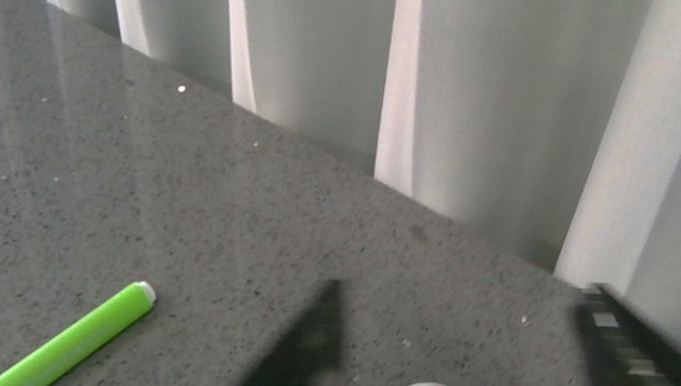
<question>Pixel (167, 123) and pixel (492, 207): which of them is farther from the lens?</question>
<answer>pixel (167, 123)</answer>
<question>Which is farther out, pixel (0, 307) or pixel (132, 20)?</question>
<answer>pixel (132, 20)</answer>
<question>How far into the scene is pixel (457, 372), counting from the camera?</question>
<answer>roughly 33.3 cm</answer>
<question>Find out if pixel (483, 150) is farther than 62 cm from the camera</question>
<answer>no</answer>
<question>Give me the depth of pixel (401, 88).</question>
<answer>roughly 38.6 cm</answer>
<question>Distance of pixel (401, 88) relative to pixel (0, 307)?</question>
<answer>roughly 23.9 cm</answer>
